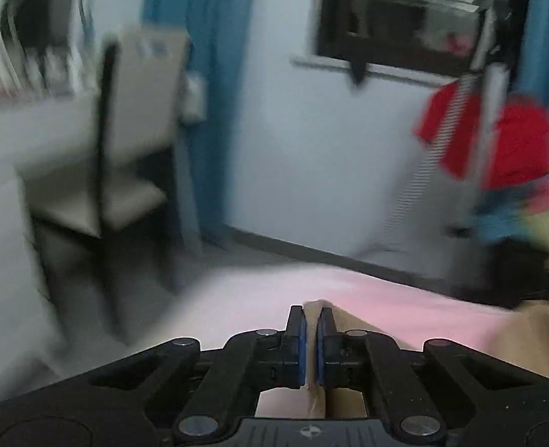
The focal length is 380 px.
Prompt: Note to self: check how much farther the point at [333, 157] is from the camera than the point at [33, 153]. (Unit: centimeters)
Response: 70

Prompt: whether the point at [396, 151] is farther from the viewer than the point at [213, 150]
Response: no

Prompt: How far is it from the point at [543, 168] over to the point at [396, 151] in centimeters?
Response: 59

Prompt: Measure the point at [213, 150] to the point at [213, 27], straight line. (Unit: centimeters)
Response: 53

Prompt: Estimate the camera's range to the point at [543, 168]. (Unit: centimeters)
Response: 85

